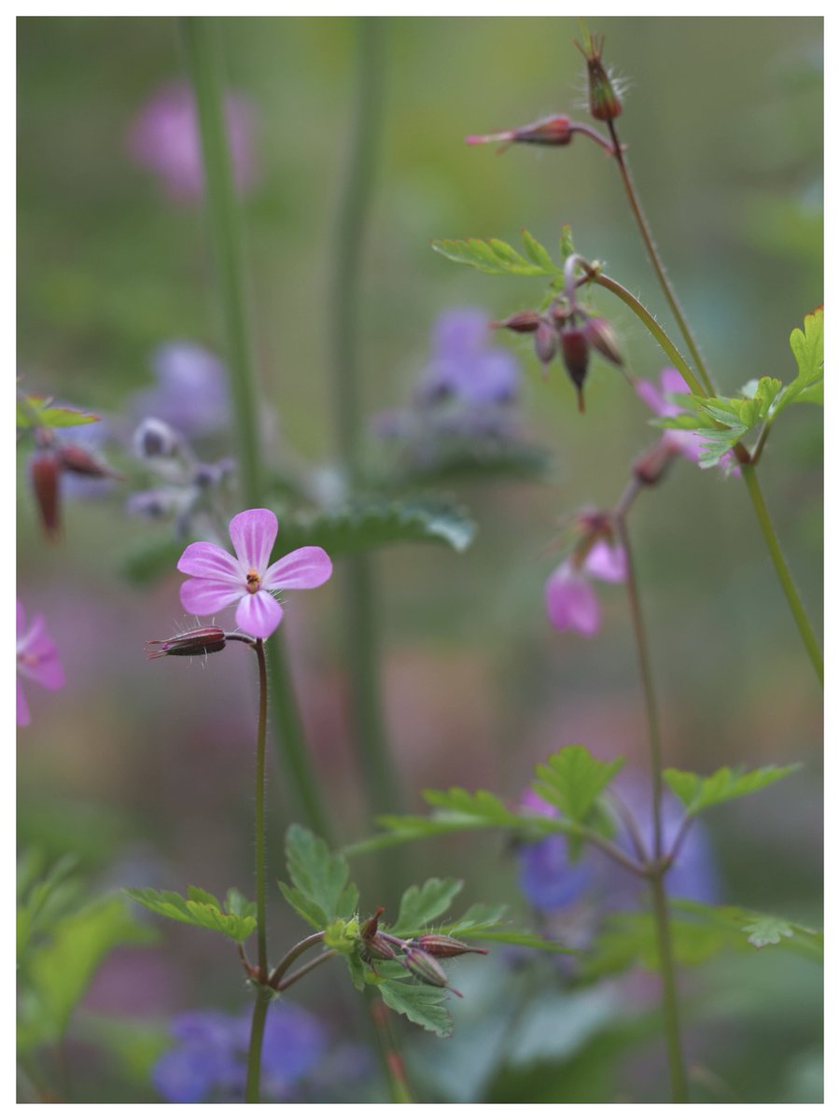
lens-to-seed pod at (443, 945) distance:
166 mm.
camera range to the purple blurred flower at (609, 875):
256 mm.
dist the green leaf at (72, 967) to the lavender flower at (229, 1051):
23 mm.
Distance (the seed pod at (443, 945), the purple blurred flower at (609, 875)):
94 mm.
